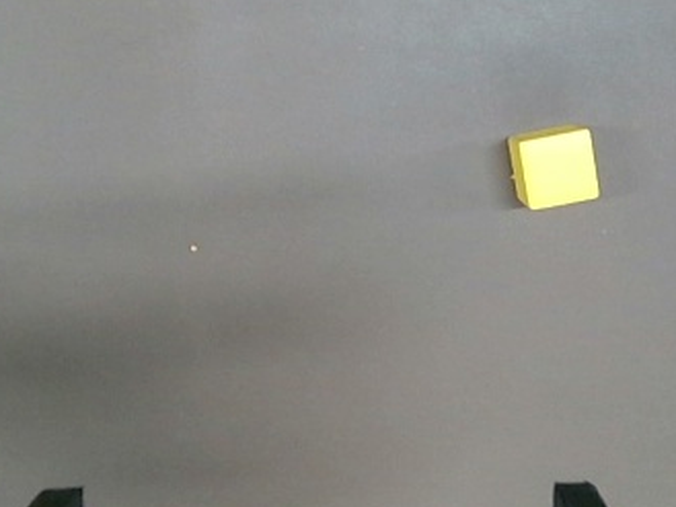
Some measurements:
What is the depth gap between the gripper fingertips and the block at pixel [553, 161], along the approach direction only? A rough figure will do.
Approx. 38 centimeters.

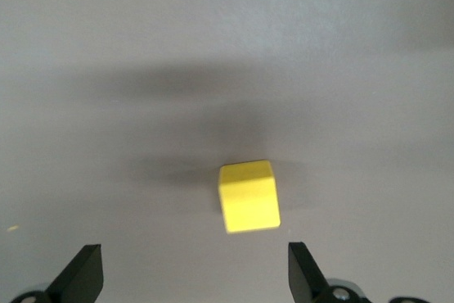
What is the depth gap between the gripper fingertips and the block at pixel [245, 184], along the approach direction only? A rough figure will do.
Approx. 11 centimeters.

